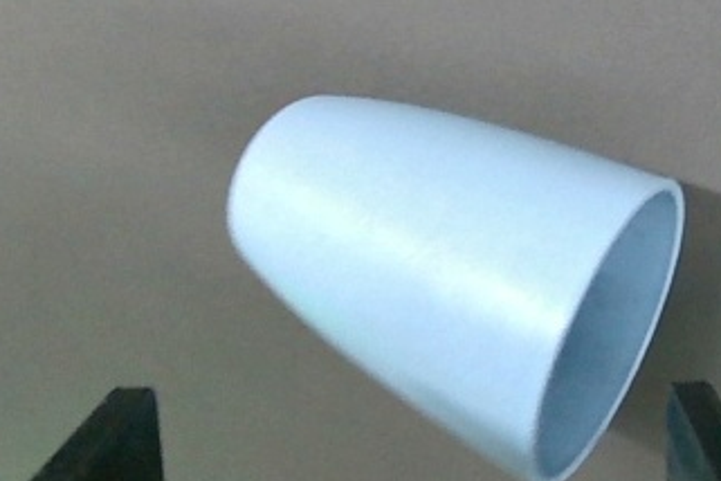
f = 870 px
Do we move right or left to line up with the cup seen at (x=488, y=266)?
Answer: Right
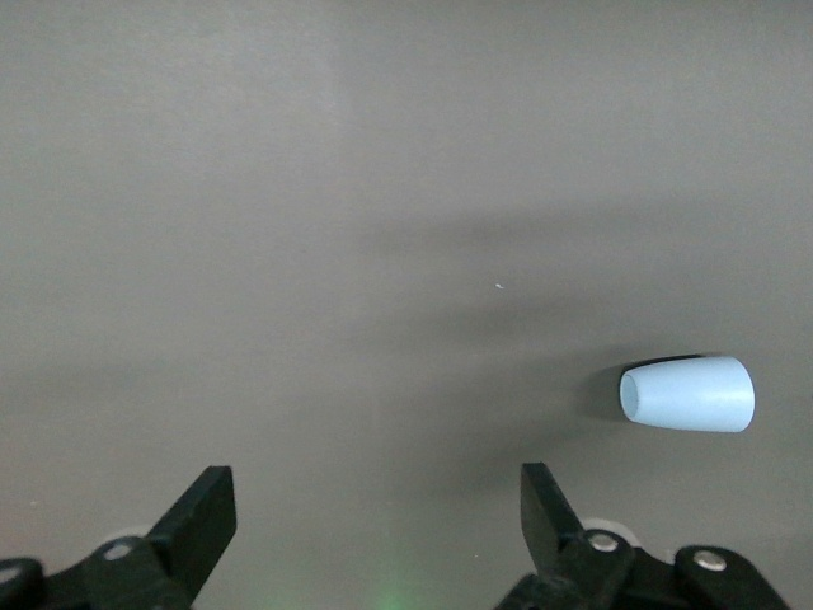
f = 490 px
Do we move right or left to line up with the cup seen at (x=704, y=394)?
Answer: Right
